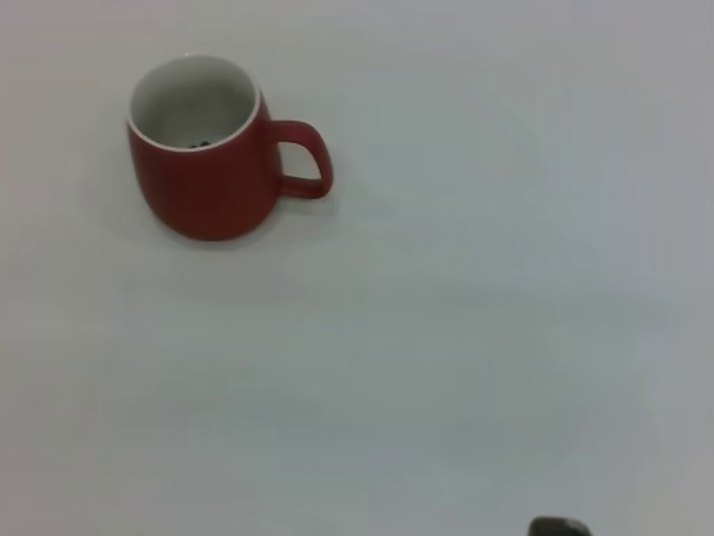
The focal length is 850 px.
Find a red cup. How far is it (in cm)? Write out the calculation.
Pixel: (198, 174)
Endpoints: (181, 58), (259, 223)
Apparent span = sqrt((259 - 181)**2 + (223 - 58)**2) = 183 px
Physical span ~ 11.1 cm
Distance from the camera = focal length * physical span / apparent span = 850 * 11.1 / 183 = 51.6 cm
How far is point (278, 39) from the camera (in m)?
0.662
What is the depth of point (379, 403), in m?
0.511
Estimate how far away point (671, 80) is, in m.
0.638
